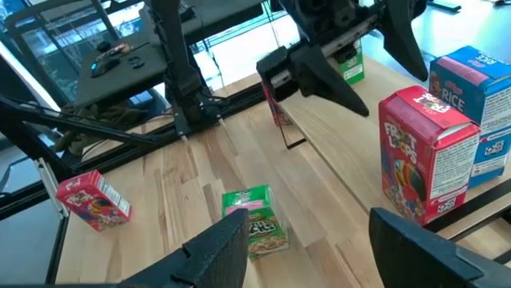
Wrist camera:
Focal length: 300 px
is the green box @ 269,237 closer to the camera than the red box @ 428,133 or farther? pick one please
a) farther
b) closer
Answer:
a
Would you say the red box @ 428,133 sits to the left of the gripper?
a) Yes
b) No
Answer:
b
depth check: moving the blue box @ 477,83 to the green box @ 269,237, does it go closer to the camera or farther from it?
a) closer
b) farther
Answer:
b
Determine whether the green box @ 269,237 must be displaced right or left in the image frame to align with the gripper.
a) right
b) left
Answer:
a
Given that the green box @ 269,237 won't move, must the blue box @ 477,83 go left or right to reach it?
a) right
b) left
Answer:
b
To put the red box @ 428,133 at the blue box @ 477,83, which way in the frame must it move? Pick up or down.
a) down
b) up
Answer:
b
